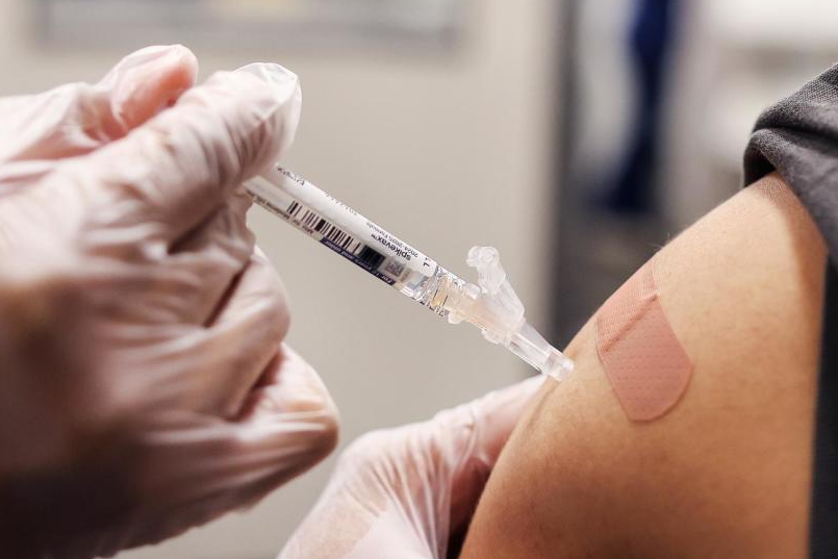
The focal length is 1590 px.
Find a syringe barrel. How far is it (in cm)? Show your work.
Position in the image: (340, 227)
Opposite edges: (255, 178), (431, 277)
Size in the image = sqrt((431 - 255)**2 + (277 - 178)**2) = 202 px
True size ~ 4.8 cm
Depth = focal length * true size / size in the image = 1590 * 4.8 / 202 = 37.8 cm
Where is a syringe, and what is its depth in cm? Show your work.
Position in the image: (412, 267)
Opposite edges: (255, 178), (570, 359)
Size in the image = sqrt((570 - 255)**2 + (359 - 178)**2) = 363 px
True size ~ 8.7 cm
Depth = focal length * true size / size in the image = 1590 * 8.7 / 363 = 38.1 cm
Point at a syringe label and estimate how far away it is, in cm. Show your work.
Position in the image: (346, 245)
Opposite edges: (285, 208), (403, 279)
Size in the image = sqrt((403 - 285)**2 + (279 - 208)**2) = 138 px
True size ~ 3.3 cm
Depth = focal length * true size / size in the image = 1590 * 3.3 / 138 = 38.0 cm
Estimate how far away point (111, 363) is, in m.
0.335
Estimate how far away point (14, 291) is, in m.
0.327
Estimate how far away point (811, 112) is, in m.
0.350
